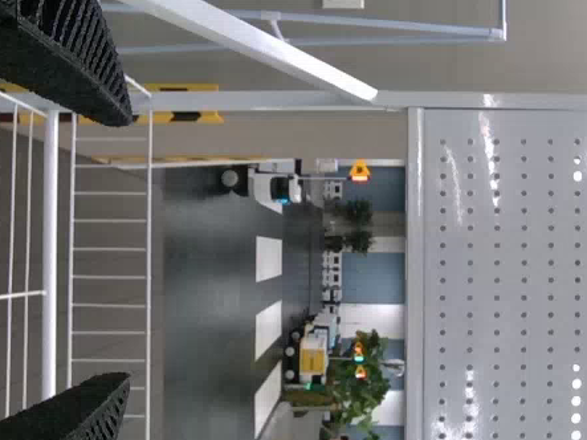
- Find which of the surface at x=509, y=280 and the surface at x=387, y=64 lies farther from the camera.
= surface at x=387, y=64
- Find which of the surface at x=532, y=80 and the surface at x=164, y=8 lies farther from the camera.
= surface at x=532, y=80
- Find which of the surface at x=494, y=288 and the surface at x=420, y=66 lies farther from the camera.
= surface at x=420, y=66
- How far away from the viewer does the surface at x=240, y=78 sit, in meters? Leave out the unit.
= 1.57
